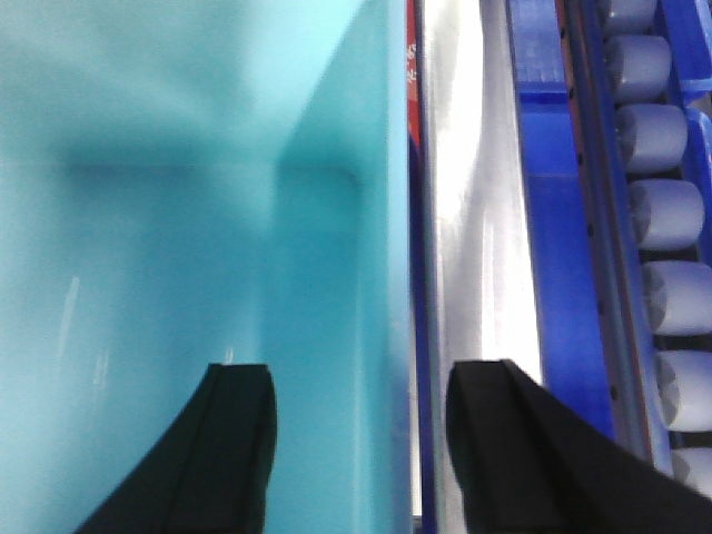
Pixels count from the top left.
From the camera, how far is the surface at column 76, row 406? Answer: about 210 mm
Find the distance between the surface at column 633, row 358 and the camera. Answer: about 224 mm
Distance from the surface at column 633, row 358 to the surface at column 414, row 319? Answer: about 92 mm
Is the camera more than 500 mm away from the surface at column 225, row 191? True or false? Answer: false
Looking at this photo, what's the depth of the surface at column 506, row 178? Answer: about 208 mm
